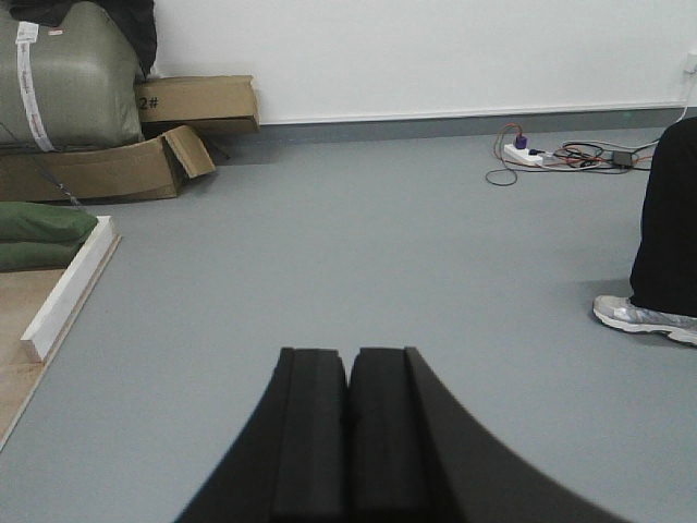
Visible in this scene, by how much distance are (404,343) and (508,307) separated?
36.3cm

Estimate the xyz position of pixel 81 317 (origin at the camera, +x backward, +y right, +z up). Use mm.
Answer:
(-1585, -775, -215)

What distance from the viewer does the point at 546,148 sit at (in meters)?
2.608

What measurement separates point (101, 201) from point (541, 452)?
1.892m

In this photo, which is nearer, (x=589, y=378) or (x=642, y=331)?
(x=589, y=378)

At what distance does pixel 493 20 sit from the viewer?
8.098ft

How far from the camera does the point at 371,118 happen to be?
8.810ft

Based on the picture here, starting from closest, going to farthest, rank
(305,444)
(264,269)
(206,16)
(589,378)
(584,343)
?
(305,444)
(589,378)
(584,343)
(264,269)
(206,16)

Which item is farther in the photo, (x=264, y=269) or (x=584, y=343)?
(x=264, y=269)

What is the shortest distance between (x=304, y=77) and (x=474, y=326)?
1.567 meters

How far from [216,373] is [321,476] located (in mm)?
1366

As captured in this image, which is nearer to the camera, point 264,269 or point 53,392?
point 53,392

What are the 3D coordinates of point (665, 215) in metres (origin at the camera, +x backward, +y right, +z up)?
(-1.330, 0.775, 0.070)

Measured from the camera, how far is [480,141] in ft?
8.888

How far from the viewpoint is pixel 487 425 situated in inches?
48.15

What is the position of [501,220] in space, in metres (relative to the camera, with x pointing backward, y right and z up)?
(-2.020, 0.573, 0.086)

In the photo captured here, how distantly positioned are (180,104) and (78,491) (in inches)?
64.74

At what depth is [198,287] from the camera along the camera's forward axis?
1.706 metres

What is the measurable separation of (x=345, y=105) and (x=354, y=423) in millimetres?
2652

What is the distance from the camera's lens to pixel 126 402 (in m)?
1.304

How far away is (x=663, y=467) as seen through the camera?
3.681ft

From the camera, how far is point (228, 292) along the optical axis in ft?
5.494

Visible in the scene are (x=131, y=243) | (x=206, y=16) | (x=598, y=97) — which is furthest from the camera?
(x=598, y=97)
